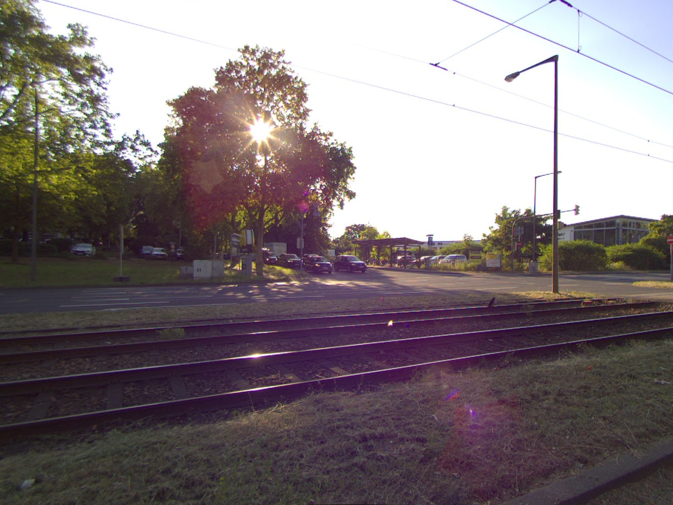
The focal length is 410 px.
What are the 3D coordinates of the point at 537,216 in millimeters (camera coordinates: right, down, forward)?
(21863, -3714, 44119)

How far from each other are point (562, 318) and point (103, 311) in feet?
36.8

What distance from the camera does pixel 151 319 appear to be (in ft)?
30.3

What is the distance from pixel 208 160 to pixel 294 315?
23.8 m

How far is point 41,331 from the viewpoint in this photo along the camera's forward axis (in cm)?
760

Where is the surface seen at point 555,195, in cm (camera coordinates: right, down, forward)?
(949, -236, 1762)

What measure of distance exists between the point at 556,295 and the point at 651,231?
64037 millimetres

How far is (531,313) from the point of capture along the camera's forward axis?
11398 millimetres

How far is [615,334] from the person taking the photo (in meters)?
7.80

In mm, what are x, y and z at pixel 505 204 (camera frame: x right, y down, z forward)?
(20190, -5515, 48758)

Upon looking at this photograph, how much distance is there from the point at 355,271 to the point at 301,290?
19.2 meters

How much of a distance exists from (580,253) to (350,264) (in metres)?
30.1

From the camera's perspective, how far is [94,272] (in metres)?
26.4

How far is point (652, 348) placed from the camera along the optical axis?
595 centimetres

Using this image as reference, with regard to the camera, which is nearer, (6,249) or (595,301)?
(595,301)

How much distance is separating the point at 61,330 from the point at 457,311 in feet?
31.2

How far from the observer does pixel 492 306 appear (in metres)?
13.0

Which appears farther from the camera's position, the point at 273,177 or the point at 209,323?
the point at 273,177

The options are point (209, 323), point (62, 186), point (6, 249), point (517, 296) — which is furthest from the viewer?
point (6, 249)

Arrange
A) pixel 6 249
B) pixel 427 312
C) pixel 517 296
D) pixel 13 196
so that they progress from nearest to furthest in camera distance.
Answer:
pixel 427 312 < pixel 517 296 < pixel 13 196 < pixel 6 249

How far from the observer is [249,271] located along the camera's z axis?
31140 millimetres

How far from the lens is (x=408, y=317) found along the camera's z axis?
426 inches

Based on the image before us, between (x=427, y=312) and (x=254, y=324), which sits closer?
(x=254, y=324)
